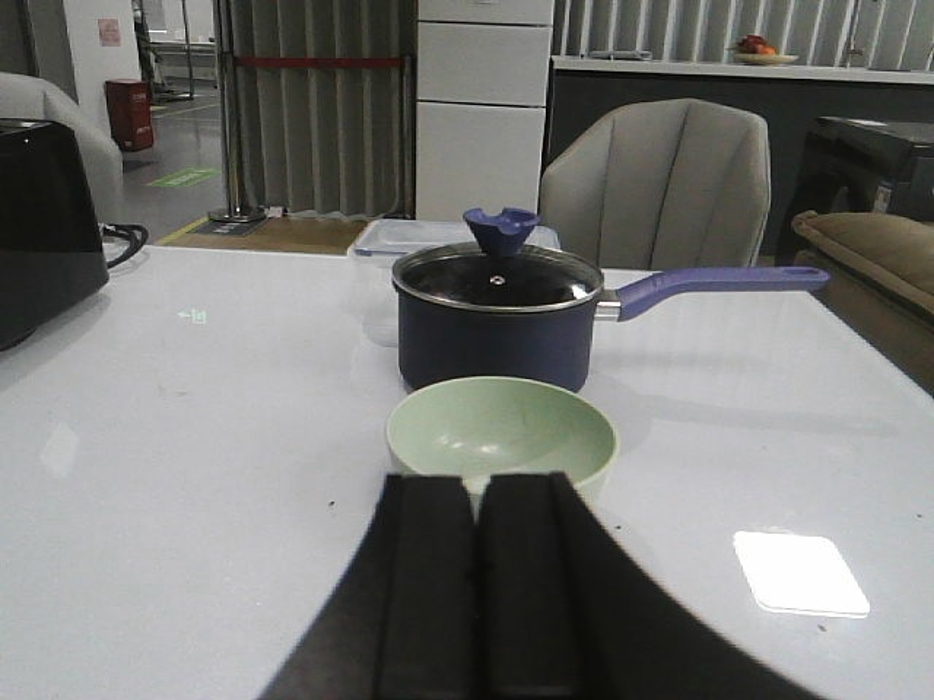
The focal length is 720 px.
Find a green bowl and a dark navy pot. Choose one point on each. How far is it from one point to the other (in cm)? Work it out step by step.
Green bowl: at (501, 433), depth ≈ 48.9 cm
Dark navy pot: at (493, 334), depth ≈ 51.8 cm
Offset in the image plane ≈ 6.8 cm
Depth offset = 51.8 − 48.9 = 2.9 cm
Straight-line distance = √(offset in the image plane² + depth offset²) = √(6.8² + 2.9²) = 7.4 cm
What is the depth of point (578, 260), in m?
0.613
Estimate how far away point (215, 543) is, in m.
0.406
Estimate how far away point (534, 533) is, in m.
0.098
